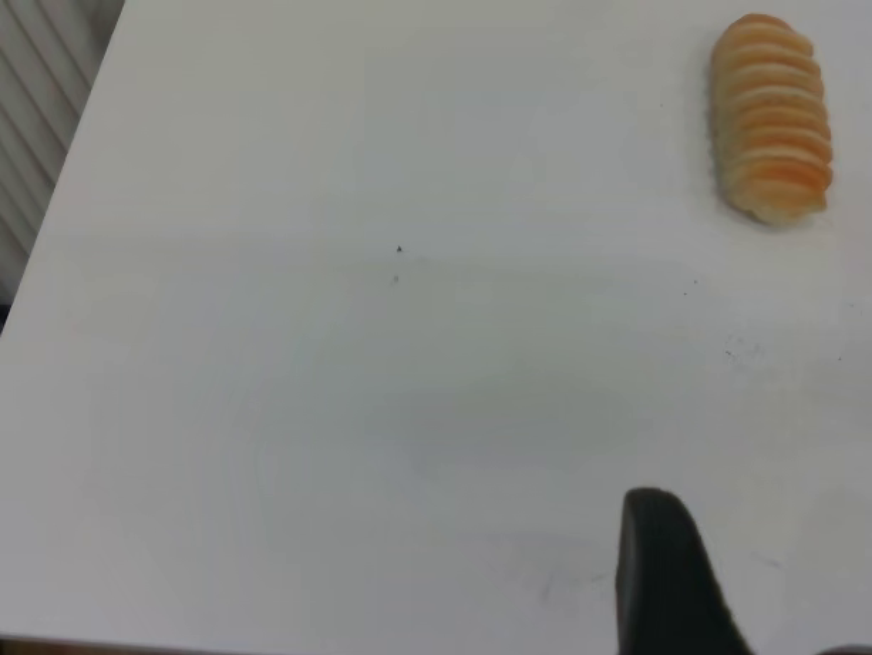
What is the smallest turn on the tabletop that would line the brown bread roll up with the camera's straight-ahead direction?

8 degrees

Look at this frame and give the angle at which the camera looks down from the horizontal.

61 degrees

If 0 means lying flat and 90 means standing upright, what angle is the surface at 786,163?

14 degrees

